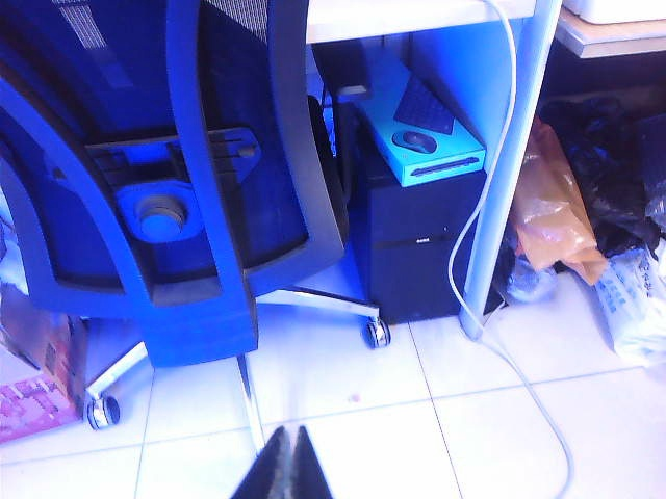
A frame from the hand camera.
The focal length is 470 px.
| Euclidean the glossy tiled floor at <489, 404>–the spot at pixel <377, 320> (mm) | 287 |
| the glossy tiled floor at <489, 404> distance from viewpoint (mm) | 973 |
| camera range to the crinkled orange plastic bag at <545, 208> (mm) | 1002 |
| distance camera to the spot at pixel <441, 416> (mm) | 959 |
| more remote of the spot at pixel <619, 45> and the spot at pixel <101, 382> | spot at pixel <101, 382> |
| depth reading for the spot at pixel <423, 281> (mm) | 1023 |
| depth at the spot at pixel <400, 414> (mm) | 967 |
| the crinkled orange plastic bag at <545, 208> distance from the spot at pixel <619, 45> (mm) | 435 |
